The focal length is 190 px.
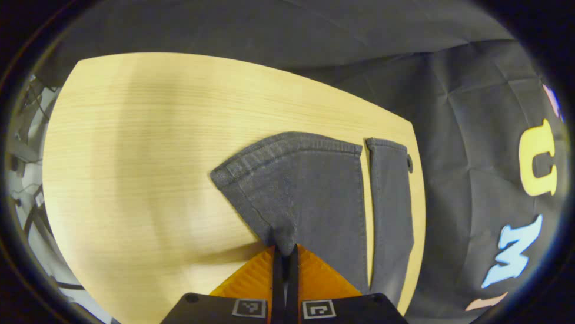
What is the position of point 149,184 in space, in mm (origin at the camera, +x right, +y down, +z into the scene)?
(-102, 18, 111)

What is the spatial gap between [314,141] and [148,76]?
7.76 inches

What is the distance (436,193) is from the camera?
57.3cm

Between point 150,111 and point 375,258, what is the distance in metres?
0.374

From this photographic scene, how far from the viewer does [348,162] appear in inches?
9.74

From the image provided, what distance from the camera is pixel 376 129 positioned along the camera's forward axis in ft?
1.103

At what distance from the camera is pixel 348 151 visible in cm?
25.1

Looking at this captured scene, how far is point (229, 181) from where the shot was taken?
149mm

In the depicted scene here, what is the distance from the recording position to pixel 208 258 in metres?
0.123

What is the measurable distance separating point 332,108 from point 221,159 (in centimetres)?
18.6

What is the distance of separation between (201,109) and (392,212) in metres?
0.355

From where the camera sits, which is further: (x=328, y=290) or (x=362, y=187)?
(x=362, y=187)

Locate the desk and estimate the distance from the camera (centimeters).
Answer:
(142, 159), 11.0 centimeters

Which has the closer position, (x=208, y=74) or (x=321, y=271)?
(x=321, y=271)

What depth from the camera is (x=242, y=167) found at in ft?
0.514

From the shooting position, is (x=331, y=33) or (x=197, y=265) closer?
(x=197, y=265)

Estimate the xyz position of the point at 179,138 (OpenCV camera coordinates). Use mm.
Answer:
(-87, -23, 133)

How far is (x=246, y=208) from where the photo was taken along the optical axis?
0.503 feet
